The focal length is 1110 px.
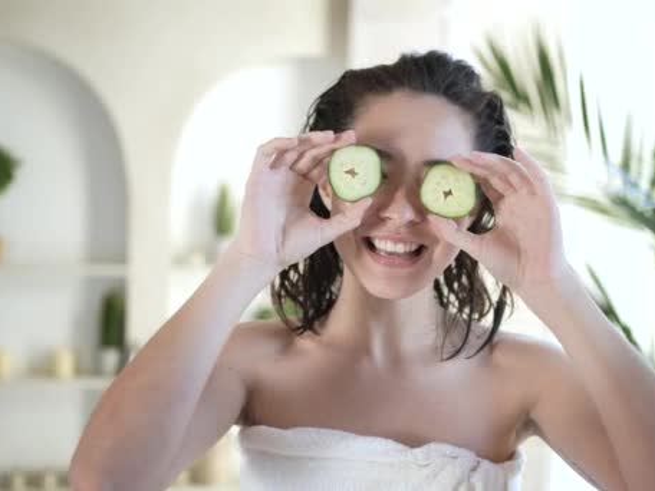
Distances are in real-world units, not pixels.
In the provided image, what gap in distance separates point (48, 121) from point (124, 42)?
61 centimetres

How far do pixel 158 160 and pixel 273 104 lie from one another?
73cm

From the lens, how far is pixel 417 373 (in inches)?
67.0

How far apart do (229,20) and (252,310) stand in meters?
1.51

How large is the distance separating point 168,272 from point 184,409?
165 inches

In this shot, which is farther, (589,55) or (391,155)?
(589,55)

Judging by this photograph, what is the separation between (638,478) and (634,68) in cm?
310

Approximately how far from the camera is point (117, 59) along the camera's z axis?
5.61 metres

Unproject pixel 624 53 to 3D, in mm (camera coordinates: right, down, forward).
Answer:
(1180, -763, 4394)

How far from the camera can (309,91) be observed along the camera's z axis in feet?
19.8

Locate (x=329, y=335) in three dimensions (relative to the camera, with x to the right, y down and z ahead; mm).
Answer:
(3, 140, 1719)

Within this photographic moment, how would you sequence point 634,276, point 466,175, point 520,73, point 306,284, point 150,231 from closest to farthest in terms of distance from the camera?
1. point 466,175
2. point 306,284
3. point 520,73
4. point 634,276
5. point 150,231

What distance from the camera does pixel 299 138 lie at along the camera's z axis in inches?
61.9

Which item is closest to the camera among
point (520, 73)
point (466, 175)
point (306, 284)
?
point (466, 175)

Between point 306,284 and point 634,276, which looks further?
point 634,276

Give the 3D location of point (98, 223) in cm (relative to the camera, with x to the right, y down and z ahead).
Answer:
(-122, -12, 588)

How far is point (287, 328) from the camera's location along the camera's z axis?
5.70ft

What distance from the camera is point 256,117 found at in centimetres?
593

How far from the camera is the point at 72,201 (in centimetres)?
585

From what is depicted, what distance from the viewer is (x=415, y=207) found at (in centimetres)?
153

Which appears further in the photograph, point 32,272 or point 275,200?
point 32,272

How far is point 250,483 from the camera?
5.27ft

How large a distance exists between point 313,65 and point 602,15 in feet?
6.18
